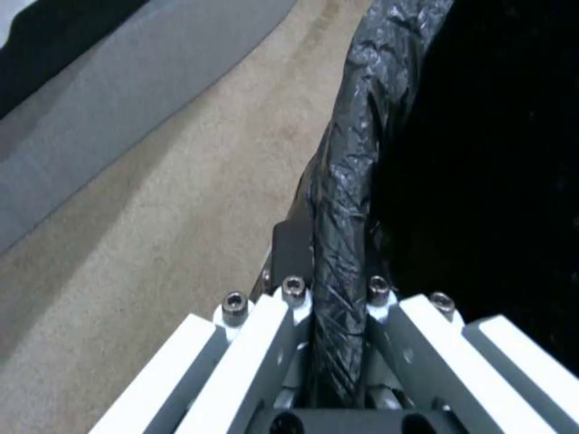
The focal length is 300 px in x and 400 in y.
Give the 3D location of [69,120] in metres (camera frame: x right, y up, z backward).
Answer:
(-0.338, 0.110, -0.446)

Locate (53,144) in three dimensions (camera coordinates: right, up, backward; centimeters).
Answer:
(-35.7, 8.1, -43.9)

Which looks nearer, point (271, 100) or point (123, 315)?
point (123, 315)

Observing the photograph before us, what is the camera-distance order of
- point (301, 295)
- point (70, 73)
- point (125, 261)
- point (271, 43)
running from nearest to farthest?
1. point (301, 295)
2. point (70, 73)
3. point (125, 261)
4. point (271, 43)

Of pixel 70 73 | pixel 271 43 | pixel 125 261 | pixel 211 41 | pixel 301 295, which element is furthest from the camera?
pixel 271 43

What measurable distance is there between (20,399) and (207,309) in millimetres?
245

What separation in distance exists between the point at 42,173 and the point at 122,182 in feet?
0.398

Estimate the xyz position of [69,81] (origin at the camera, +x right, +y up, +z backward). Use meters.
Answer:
(-0.318, 0.146, -0.418)

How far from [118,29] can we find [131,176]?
19.4 cm

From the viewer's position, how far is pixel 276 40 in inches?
31.52

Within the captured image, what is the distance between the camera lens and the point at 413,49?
0.108 meters

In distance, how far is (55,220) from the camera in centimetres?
49.2

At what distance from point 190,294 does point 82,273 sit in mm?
171

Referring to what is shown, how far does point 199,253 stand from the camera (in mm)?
506

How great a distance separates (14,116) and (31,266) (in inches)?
7.07

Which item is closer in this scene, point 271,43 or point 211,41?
point 211,41

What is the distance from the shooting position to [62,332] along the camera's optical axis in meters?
0.419

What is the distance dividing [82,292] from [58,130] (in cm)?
18.8

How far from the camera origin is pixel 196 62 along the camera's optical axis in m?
0.619

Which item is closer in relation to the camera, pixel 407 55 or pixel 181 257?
pixel 407 55

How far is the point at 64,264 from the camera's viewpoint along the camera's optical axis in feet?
1.514

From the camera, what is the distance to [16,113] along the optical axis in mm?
375

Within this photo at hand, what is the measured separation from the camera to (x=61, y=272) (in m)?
0.456
